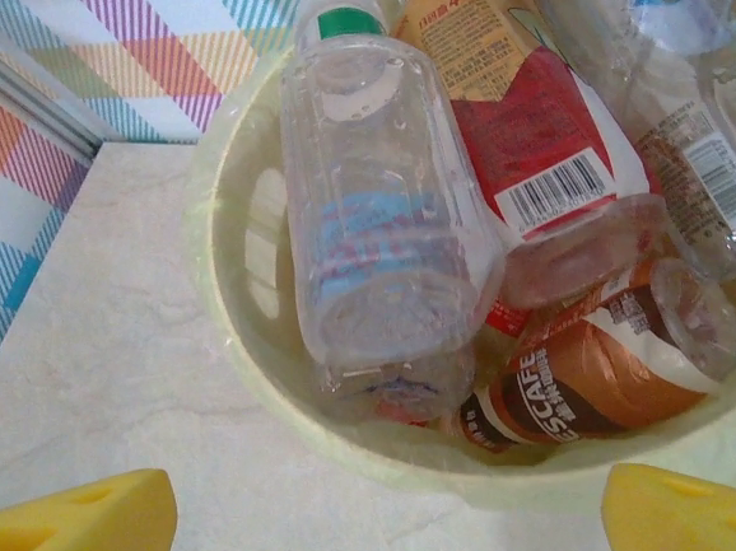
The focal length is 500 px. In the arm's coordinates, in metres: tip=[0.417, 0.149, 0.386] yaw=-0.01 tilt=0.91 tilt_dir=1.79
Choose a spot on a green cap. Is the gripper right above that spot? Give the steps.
Green cap: pixel (349, 22)
Spot straight below the gripper: (507, 518)
Error right in the picture: about -0.021 m
Error up in the picture: about 0.172 m
Picture right, in the arm's axes = (cos(yaw), sin(yaw)) = (cos(-0.01), sin(-0.01)) = (1.000, -0.010)
Picture up, in the arm's axes = (-sin(yaw), cos(yaw)) = (0.010, 1.000)
Move = error right * picture right + error up * picture up = -0.021 * (1.000, -0.010) + 0.172 * (0.010, 1.000) = (-0.019, 0.172) m
Goal = tip + move = (0.417, 0.149) + (-0.019, 0.172) = (0.398, 0.321) m
Distance to move = sqrt((-0.019)^2 + 0.172^2) = 0.173 m
Lined up (within 0.02 m)? 0.173 >= 0.02, so no
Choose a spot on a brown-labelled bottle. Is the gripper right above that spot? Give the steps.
Brown-labelled bottle: pixel (588, 373)
Spot straight below the gripper: (507, 518)
Error right in the picture: about 0.052 m
Error up in the picture: about 0.050 m
Picture right, in the arm's axes = (cos(yaw), sin(yaw)) = (cos(-0.01), sin(-0.01)) = (1.000, -0.010)
Picture up, in the arm's axes = (-sin(yaw), cos(yaw)) = (0.010, 1.000)
Move = error right * picture right + error up * picture up = 0.052 * (1.000, -0.010) + 0.050 * (0.010, 1.000) = (0.052, 0.049) m
Goal = tip + move = (0.417, 0.149) + (0.052, 0.049) = (0.469, 0.198) m
Distance to move = sqrt(0.052^2 + 0.049^2) = 0.071 m
Lined up (within 0.02 m)? 0.071 >= 0.02, so no
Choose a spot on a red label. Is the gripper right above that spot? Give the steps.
Red label: pixel (550, 138)
Spot straight below the gripper: (507, 518)
Error right in the picture: about 0.046 m
Error up in the picture: about 0.115 m
Picture right, in the arm's axes = (cos(yaw), sin(yaw)) = (cos(-0.01), sin(-0.01)) = (1.000, -0.010)
Picture up, in the arm's axes = (-sin(yaw), cos(yaw)) = (0.010, 1.000)
Move = error right * picture right + error up * picture up = 0.046 * (1.000, -0.010) + 0.115 * (0.010, 1.000) = (0.047, 0.115) m
Goal = tip + move = (0.417, 0.149) + (0.047, 0.115) = (0.464, 0.264) m
Distance to move = sqrt(0.047^2 + 0.115^2) = 0.124 m
Lined up (within 0.02 m)? 0.124 >= 0.02, so no
